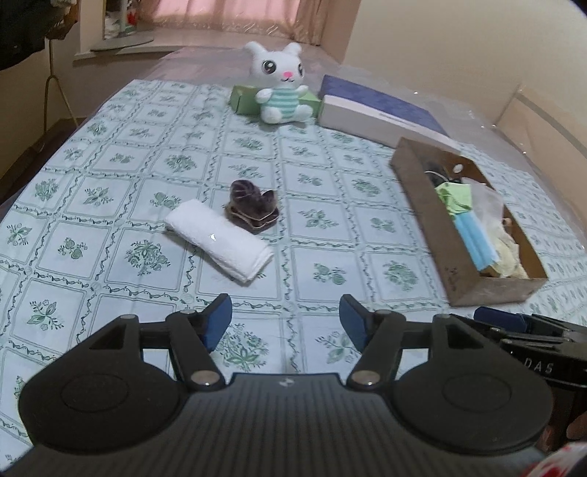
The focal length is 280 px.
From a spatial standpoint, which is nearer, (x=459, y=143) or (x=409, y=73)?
(x=459, y=143)

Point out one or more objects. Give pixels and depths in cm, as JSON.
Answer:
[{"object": "flat blue-topped white box", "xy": [381, 109], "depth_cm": 58.4}, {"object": "rolled white towel", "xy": [219, 244], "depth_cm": 26.3}, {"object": "dark purple scrunchie", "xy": [252, 212], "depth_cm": 30.7}, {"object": "brown cardboard box", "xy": [433, 219], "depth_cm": 36.9}, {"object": "green box", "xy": [243, 98], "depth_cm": 51.2}, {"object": "white plush bunny", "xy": [280, 87], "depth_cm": 47.5}]

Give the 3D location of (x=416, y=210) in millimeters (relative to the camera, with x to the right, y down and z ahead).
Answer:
(217, -38, 421)

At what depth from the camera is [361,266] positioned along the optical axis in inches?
12.59

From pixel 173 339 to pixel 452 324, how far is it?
0.095 metres

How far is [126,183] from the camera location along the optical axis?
0.323 metres

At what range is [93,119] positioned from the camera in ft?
1.325

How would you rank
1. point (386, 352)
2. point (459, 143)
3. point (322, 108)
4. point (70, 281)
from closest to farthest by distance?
point (386, 352) < point (70, 281) < point (322, 108) < point (459, 143)

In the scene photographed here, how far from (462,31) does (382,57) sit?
56.0cm

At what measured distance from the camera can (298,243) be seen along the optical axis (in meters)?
0.322

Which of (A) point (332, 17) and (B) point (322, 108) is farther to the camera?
(A) point (332, 17)

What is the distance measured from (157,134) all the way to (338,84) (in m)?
0.487

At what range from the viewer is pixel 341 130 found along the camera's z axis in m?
0.566

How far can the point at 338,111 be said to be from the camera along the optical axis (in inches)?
21.19

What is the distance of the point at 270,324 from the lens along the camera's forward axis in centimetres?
24.6

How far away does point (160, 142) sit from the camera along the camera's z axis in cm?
40.2

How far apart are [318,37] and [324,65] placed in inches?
34.48

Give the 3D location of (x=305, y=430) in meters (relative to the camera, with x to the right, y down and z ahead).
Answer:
(0.004, 0.038, 0.043)
